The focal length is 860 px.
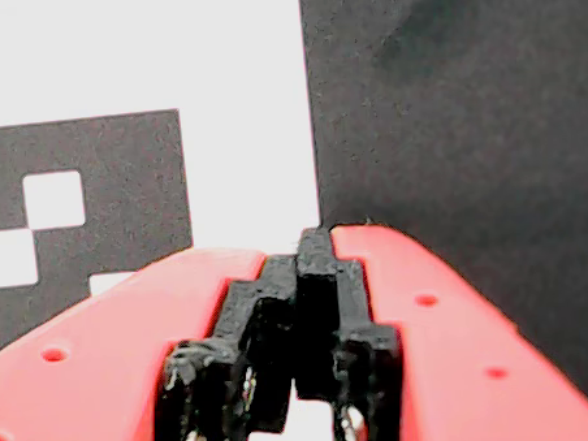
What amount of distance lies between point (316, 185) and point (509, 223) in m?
0.016

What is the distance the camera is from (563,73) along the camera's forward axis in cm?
6.9

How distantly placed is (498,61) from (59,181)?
38 mm

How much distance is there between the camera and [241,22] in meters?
0.070

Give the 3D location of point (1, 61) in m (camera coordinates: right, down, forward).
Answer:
(-0.024, -0.013, 0.070)

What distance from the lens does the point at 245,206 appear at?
0.233 ft

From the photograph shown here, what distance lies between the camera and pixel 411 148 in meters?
0.070

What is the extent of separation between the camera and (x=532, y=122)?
0.070m

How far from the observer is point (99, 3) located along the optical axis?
0.230 ft

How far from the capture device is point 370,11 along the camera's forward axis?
0.228ft

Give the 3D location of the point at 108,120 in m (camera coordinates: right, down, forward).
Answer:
(-0.015, -0.008, 0.071)

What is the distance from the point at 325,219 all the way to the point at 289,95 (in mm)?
11

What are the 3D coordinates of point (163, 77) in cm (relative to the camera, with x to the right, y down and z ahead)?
(-1.1, -1.2, 7.0)

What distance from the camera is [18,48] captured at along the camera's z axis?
70mm

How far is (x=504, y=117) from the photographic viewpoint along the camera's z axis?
7.0 centimetres
